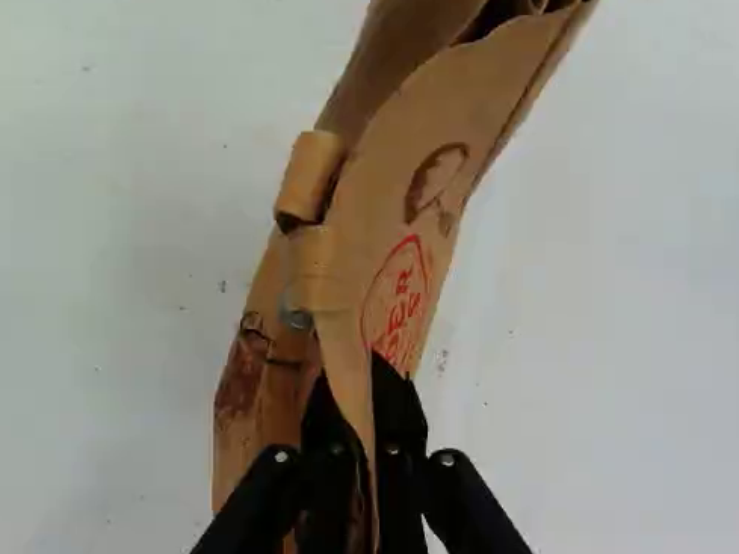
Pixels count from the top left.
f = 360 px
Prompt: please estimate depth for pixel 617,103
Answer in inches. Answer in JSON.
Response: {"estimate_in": 28.5}

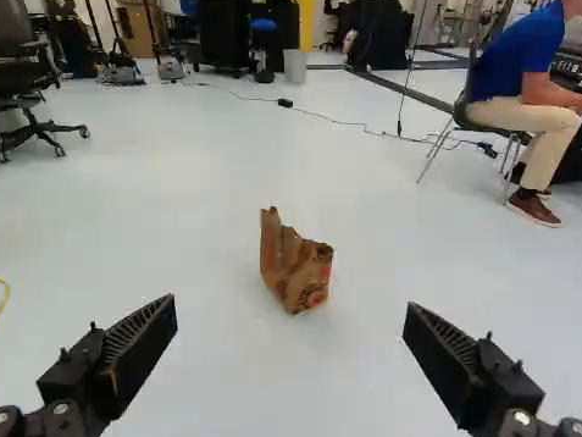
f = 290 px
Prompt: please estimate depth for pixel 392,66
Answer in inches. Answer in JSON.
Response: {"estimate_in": 209.3}

